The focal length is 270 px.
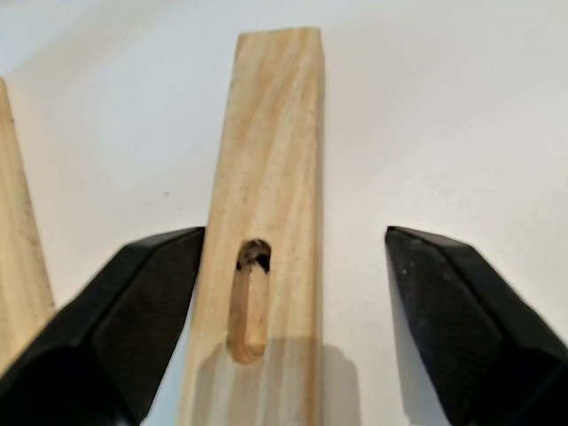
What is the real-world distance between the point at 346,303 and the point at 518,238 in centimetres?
5.9

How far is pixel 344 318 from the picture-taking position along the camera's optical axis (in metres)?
0.092

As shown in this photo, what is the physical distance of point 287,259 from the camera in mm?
81

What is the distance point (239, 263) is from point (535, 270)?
9.2 cm

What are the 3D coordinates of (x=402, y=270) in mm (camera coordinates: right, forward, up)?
(35, 84, -14)

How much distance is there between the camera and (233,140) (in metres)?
0.096

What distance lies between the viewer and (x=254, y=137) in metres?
0.096

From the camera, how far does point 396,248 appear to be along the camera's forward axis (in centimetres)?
8.8

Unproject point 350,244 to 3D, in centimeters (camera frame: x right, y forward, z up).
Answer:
(2.3, 9.9, -0.7)

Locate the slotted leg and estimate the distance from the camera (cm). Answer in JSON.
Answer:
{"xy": [266, 204], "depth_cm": 8.7}

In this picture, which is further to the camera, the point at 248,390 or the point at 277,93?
the point at 277,93

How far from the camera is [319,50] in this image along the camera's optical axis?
111mm

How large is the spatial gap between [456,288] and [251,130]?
79 millimetres

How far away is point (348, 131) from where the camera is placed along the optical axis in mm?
116

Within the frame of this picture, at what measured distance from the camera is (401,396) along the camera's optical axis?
0.081 metres

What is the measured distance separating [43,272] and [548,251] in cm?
19.7

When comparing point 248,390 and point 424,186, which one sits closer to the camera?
point 248,390

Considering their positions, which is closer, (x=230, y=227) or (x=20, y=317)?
(x=230, y=227)
